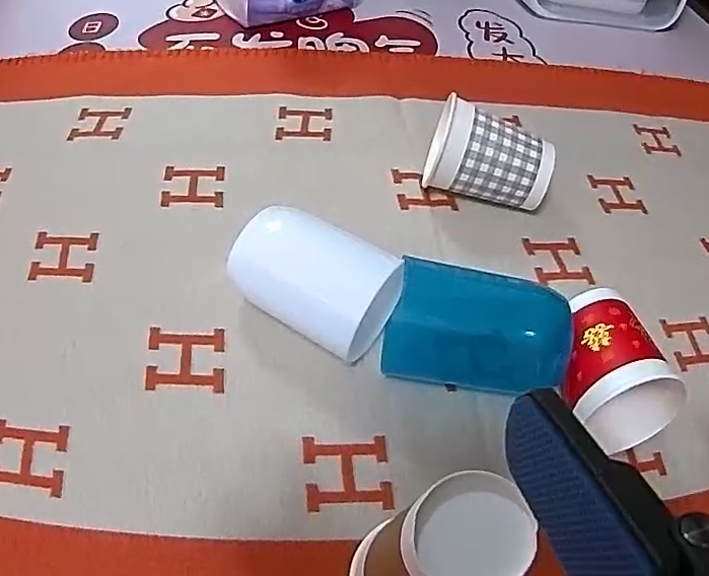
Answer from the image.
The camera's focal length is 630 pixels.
Give me the depth of the brown paper cup seen at (442, 555).
a) 22 cm
b) 15 cm
-> a)
So how far away from us is the red paper cup seen at (621, 371) in this picture?
a) 31 cm
b) 22 cm
-> a)
Need depth of the blue cup seen at (473, 327) from the camera.
a) 70 cm
b) 33 cm
-> b)
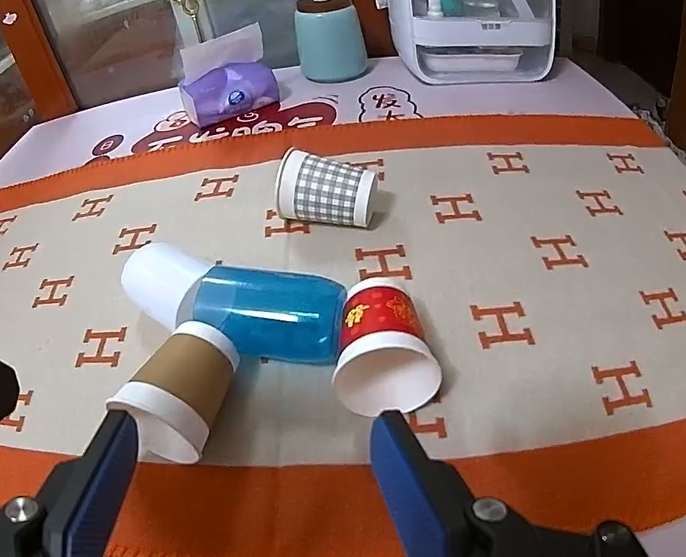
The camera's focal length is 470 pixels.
Give me the depth of the white cup seen at (158, 280).
a) 22 cm
b) 35 cm
-> b)
So how far away from us is the grey checked cup seen at (327, 197) in this picture?
a) 42 cm
b) 28 cm
-> a)
Need depth of the brown paper cup seen at (177, 385) from the camera.
a) 27 cm
b) 56 cm
c) 117 cm
-> a)
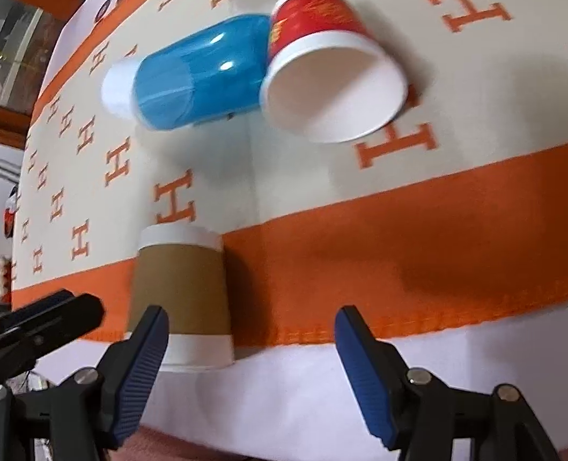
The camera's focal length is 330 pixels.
Give me the depth of the spot at (83, 53).
a) 29 cm
b) 71 cm
c) 45 cm
d) 113 cm
-> c)
So how far away from us is the spot at (212, 288) in this picture?
a) 18 cm
b) 29 cm
-> a)
Need depth of the spot at (518, 260) from the camera.
a) 22 cm
b) 37 cm
c) 13 cm
d) 63 cm
-> c)
